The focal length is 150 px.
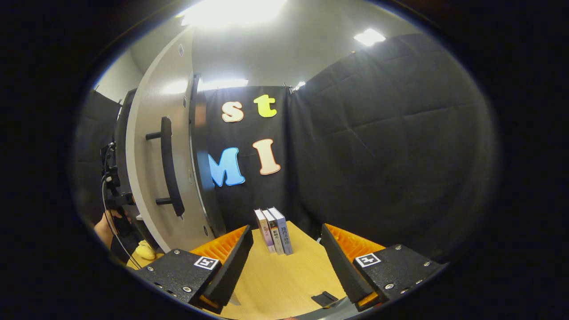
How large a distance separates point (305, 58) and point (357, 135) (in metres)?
1.978

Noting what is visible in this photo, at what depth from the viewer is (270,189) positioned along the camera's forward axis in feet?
3.362

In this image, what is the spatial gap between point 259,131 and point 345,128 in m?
0.645

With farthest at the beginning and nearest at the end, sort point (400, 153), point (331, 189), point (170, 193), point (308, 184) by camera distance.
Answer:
point (308, 184)
point (331, 189)
point (400, 153)
point (170, 193)

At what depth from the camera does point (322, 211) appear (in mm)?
885

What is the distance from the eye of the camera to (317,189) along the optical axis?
932 millimetres

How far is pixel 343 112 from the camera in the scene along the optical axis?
2.432 ft

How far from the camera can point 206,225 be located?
0.368m

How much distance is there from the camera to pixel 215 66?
152.3 centimetres

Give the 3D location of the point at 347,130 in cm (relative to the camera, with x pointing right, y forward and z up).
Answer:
(35.7, 73.1, 21.3)

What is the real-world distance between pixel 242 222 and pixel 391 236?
0.971 meters

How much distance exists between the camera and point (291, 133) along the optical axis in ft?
3.707

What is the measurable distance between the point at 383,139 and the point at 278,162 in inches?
29.38

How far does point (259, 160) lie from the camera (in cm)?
103.5

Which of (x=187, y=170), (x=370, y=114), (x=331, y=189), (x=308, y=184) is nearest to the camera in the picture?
(x=187, y=170)

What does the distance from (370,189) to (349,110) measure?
51.0 cm

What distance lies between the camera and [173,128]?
0.235 meters

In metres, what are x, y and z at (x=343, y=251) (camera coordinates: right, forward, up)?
(0.047, 0.085, -0.080)

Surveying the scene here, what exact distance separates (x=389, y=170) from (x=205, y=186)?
0.780 metres

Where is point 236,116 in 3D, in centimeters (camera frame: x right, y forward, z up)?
(-38.7, 103.7, 42.7)

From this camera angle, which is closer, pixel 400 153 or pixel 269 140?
pixel 400 153

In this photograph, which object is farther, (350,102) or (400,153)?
(350,102)
